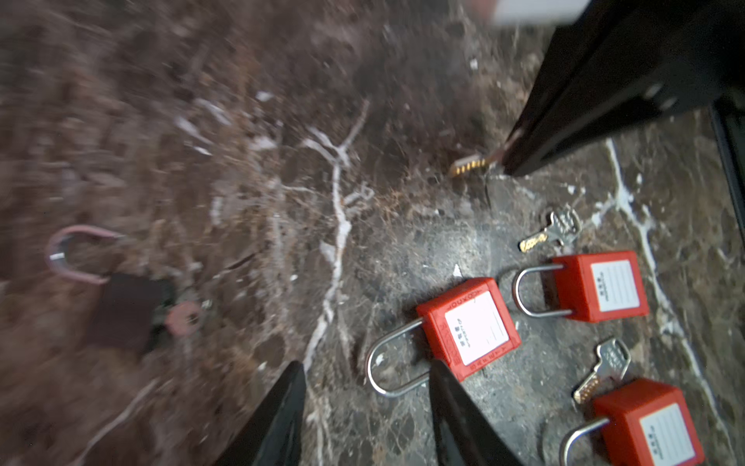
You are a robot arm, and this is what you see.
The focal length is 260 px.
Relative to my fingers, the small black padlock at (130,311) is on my left.
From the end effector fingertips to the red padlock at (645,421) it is eighteen centimetres.
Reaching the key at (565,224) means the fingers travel fifteen centimetres right, zero centimetres up and ten centimetres forward.
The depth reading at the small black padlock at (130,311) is thirteen centimetres.
